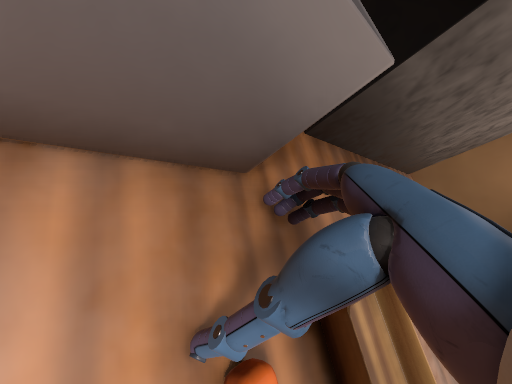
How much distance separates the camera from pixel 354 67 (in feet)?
0.399

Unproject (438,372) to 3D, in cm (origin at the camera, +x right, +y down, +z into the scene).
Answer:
(27.7, 27.4, 32.8)

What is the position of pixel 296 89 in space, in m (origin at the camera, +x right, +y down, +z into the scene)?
(0.024, -0.061, 0.128)

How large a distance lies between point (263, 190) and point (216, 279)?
4.23 inches

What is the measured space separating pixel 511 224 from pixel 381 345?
4.284ft

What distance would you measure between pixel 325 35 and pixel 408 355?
1.143 feet

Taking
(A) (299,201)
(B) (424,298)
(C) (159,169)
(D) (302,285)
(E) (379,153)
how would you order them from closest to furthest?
(B) (424,298)
(D) (302,285)
(C) (159,169)
(A) (299,201)
(E) (379,153)

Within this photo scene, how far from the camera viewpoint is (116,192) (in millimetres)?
143

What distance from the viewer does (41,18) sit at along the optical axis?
72 mm

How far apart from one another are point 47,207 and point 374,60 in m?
0.198

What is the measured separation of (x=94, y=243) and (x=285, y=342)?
16.2 centimetres

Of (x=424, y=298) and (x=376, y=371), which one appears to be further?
(x=376, y=371)

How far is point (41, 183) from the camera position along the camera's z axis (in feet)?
0.397

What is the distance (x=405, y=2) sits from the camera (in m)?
0.257

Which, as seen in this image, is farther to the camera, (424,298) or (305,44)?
(305,44)

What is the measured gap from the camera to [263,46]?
98mm

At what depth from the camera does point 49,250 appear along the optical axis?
11.3 centimetres

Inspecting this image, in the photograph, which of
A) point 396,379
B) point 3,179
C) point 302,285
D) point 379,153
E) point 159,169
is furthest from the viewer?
point 379,153

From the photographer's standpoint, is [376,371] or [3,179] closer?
[3,179]

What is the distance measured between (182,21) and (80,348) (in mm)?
155

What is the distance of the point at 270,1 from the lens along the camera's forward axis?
82 mm

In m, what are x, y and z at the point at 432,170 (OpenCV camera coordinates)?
(1.025, -0.125, 1.256)

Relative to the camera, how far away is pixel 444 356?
0.056 m
